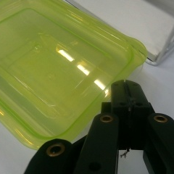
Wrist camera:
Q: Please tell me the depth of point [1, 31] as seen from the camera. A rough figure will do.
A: About 21 cm.
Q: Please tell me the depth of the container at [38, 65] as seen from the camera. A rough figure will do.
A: About 18 cm.
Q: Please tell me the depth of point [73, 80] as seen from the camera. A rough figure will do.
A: About 17 cm.
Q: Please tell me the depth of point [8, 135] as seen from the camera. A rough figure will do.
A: About 15 cm.
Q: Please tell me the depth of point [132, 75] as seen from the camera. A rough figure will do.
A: About 17 cm.
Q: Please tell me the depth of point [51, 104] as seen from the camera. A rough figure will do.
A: About 16 cm.
